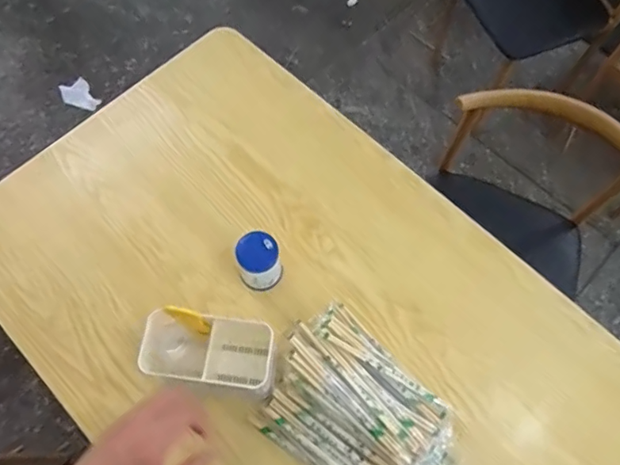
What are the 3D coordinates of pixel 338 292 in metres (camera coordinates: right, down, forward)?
(0.040, 0.085, 0.741)

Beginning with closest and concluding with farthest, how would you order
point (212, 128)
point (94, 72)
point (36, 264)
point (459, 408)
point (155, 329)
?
point (155, 329) → point (459, 408) → point (36, 264) → point (212, 128) → point (94, 72)

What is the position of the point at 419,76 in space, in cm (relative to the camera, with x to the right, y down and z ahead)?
(35.6, -51.0, 171.0)

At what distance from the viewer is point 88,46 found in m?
1.72

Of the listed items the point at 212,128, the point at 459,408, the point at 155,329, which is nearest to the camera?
the point at 155,329

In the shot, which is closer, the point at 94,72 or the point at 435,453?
the point at 435,453

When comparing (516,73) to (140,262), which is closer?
(140,262)

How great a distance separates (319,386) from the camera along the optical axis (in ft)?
2.17

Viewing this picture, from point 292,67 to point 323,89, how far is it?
13.7 cm

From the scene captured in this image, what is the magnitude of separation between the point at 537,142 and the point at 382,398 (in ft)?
4.02

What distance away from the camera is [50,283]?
75.0 centimetres

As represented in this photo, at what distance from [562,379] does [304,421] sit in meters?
0.36

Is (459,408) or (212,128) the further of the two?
(212,128)

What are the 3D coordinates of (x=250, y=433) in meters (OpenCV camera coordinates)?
(-0.075, 0.256, 0.666)

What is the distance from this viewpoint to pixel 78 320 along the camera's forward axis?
0.74 meters

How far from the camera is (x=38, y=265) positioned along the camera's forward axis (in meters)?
0.75

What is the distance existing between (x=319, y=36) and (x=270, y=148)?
42.78 inches

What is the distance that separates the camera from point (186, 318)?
602mm

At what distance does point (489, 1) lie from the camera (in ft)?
4.70

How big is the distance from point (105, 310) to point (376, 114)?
117.1cm

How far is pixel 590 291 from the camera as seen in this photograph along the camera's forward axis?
1481mm

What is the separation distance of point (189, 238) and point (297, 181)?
187 millimetres

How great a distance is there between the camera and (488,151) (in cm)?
163.6
